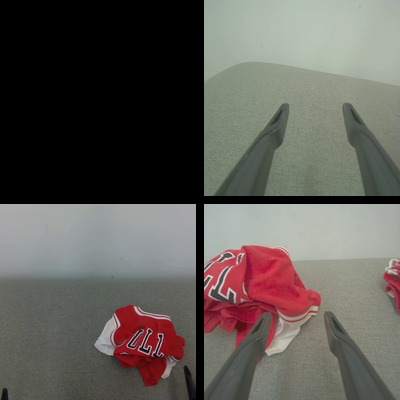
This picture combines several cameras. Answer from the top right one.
The surface at (x=254, y=57) is more remote from the camera than the surface at (x=373, y=123) by 0.44m.
The surface at (x=211, y=29) is more remote from the camera than the surface at (x=265, y=84) by 0.31m.
The surface at (x=354, y=44) is more remote from the camera than the surface at (x=271, y=132) by 0.51m.
Along the camera's viewing axis, the surface at (x=307, y=11) is 0.56m out.
Taking depth into account, the surface at (x=373, y=123) and the surface at (x=211, y=29) are 0.80m apart.
Going straight from the surface at (x=271, y=132) to the surface at (x=265, y=84) covers 0.29m.
